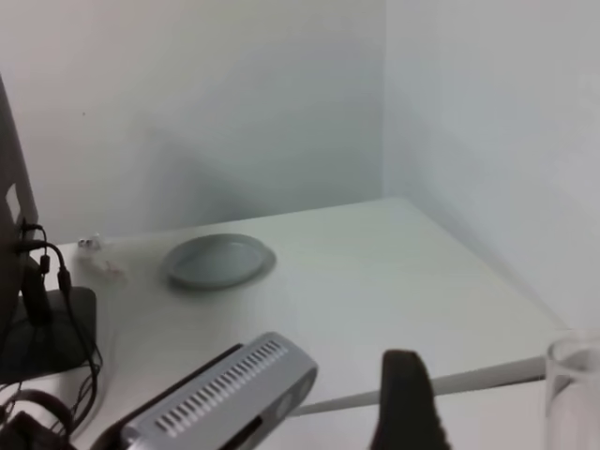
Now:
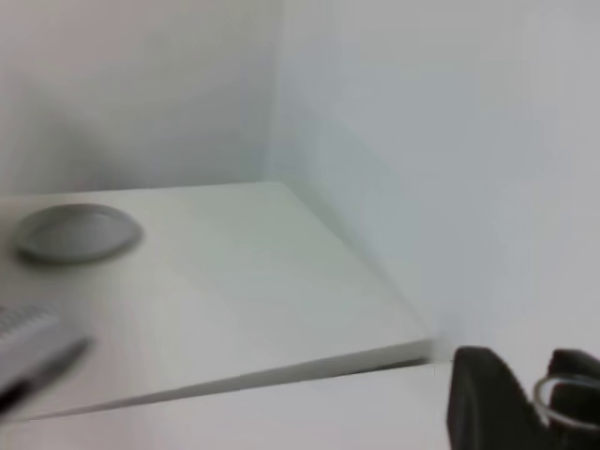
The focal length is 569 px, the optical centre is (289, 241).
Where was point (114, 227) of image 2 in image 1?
[250, 253]
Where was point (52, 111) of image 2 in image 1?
[187, 152]
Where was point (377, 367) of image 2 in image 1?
[524, 379]
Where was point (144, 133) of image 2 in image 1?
[269, 163]
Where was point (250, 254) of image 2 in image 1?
[379, 270]
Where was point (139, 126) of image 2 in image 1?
[263, 157]
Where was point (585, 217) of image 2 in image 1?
out of view
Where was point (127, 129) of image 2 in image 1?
[253, 161]
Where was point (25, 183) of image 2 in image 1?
[168, 219]
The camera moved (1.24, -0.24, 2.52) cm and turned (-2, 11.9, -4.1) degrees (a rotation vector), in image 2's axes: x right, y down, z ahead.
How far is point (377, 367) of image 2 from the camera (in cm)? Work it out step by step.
Same point in image 1: (524, 379)
Lens distortion: small
With the camera's turn undone = (524, 379) rotated by (2, -11.9, 4.1) degrees = (385, 362)
Parallax in x = 385 - 377 = 8 px, too small to triangulate
Estimated depth ≈ 71.7 cm
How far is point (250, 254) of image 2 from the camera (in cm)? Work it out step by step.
Same point in image 1: (379, 270)
Lens distortion: small
With the camera's turn undone = (379, 270) rotated by (2, -11.9, 4.1) degrees = (259, 252)
Parallax in x = 259 - 250 = 9 px, too small to triangulate
Estimated depth ≈ 86.6 cm
